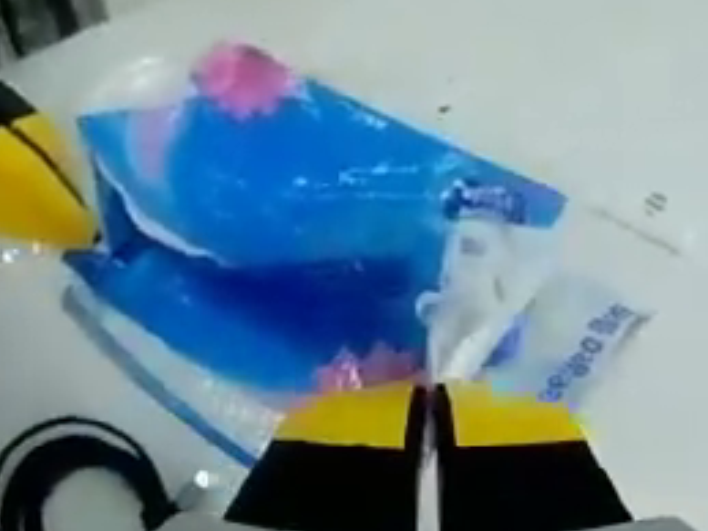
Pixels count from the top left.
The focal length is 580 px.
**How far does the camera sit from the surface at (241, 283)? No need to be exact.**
15 cm or so.

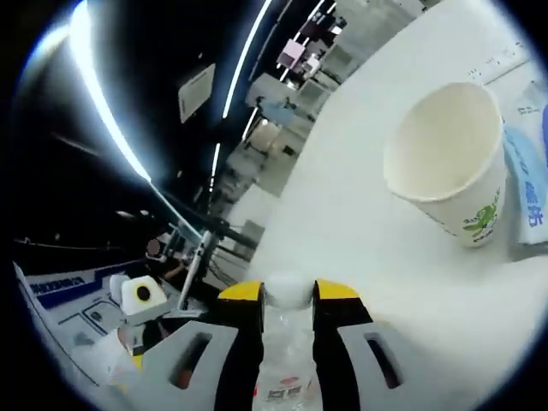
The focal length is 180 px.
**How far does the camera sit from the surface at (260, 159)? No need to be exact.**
555 cm or so.

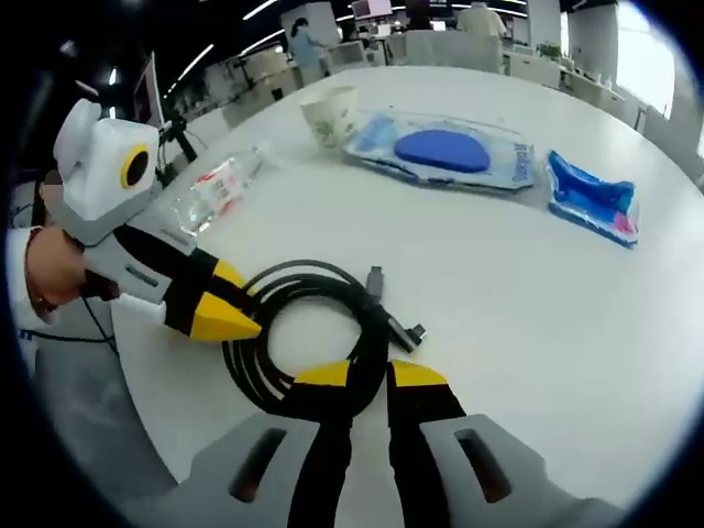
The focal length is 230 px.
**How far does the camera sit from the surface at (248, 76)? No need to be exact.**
353 cm or so.

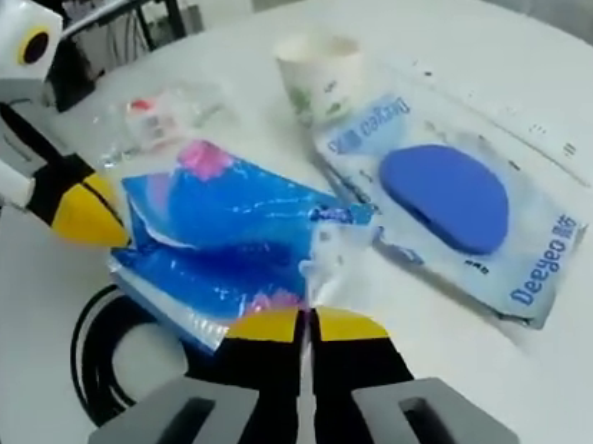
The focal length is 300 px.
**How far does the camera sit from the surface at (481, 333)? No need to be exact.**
15 cm or so.

